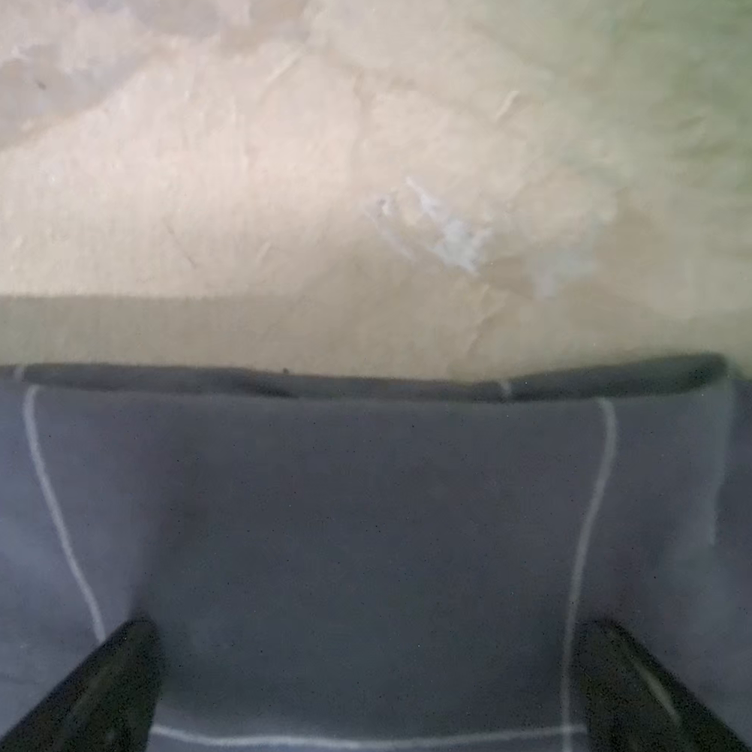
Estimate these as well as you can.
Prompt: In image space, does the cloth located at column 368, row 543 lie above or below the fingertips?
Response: above

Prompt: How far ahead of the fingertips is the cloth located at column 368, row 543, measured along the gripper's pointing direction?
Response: around 0.010 meters

